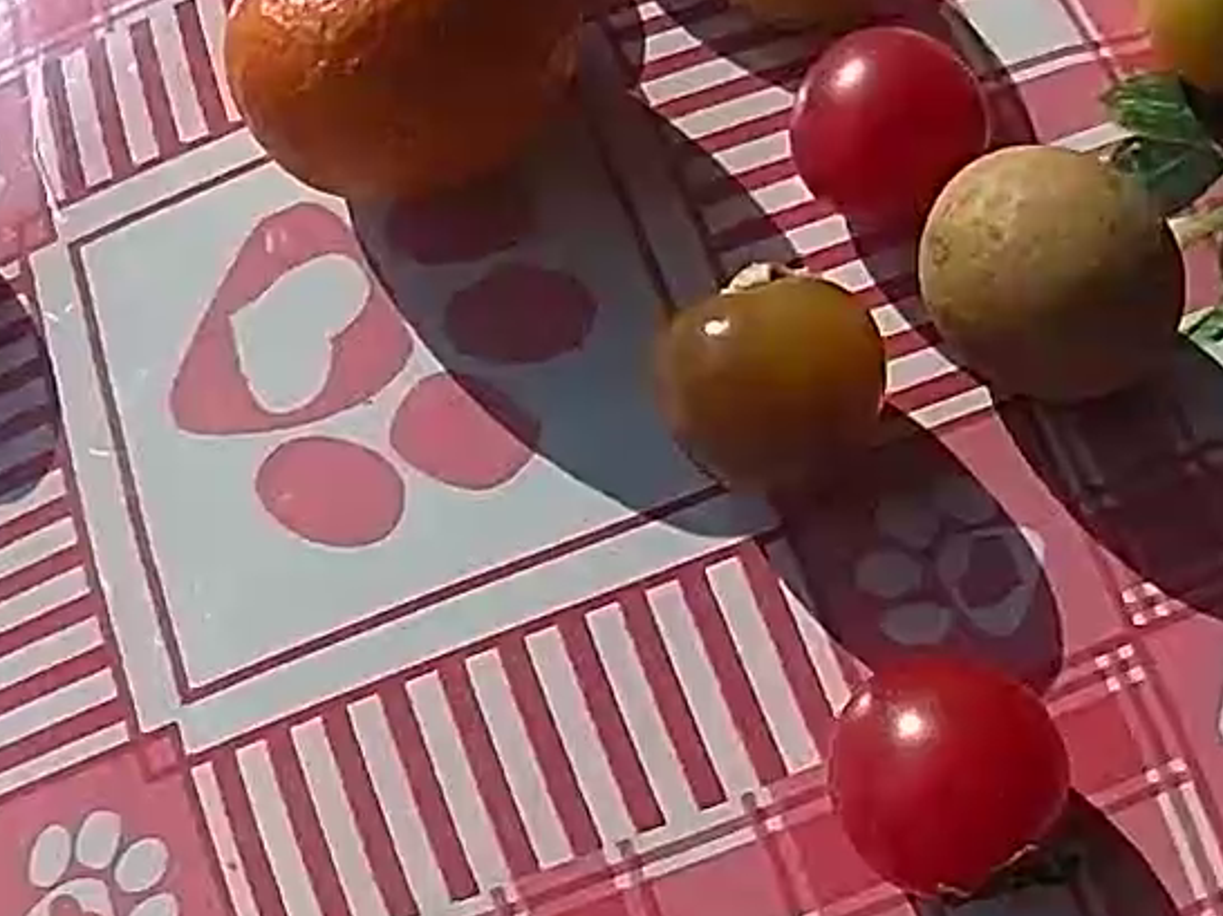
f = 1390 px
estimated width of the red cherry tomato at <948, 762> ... 2.1 cm.
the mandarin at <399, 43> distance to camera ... 12.5 cm.
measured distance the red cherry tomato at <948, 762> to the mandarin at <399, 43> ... 8.7 cm.
